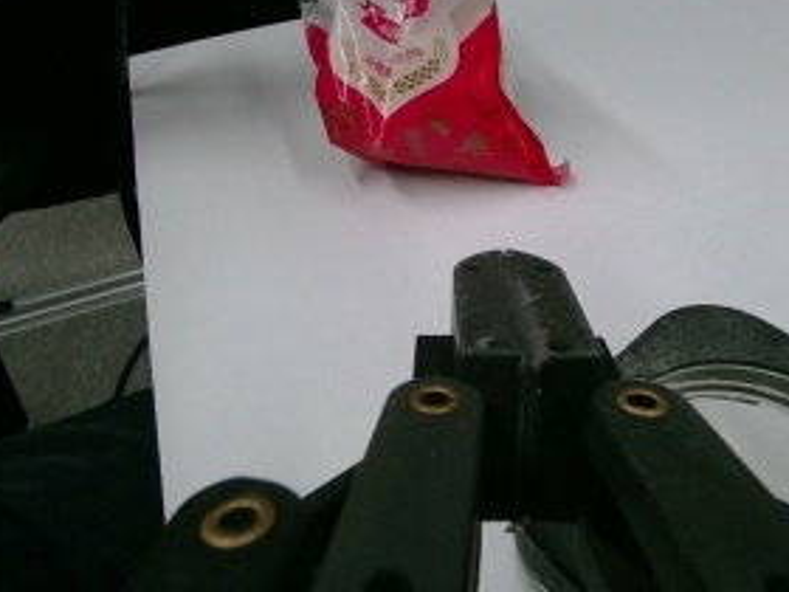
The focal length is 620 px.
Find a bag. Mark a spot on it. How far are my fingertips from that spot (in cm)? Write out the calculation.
Where the fingertips would meet: at (490, 289), depth ≈ 11.2 cm
Bag: at (415, 54), depth ≈ 26.9 cm
Ahead = object depth − fingertip depth = 26.9 − 11.2 = 15.7 cm
Right of the fingertips ≈ -2.0 cm
Down from the fingertips ≈ -9.4 cm
Distance = √(ahead² + right² + down²) = √(15.7² + (-2.0)² + (-9.4)²) = 18.4 cm
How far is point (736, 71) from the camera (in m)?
0.377
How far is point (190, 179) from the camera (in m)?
0.332
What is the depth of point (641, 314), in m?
0.242
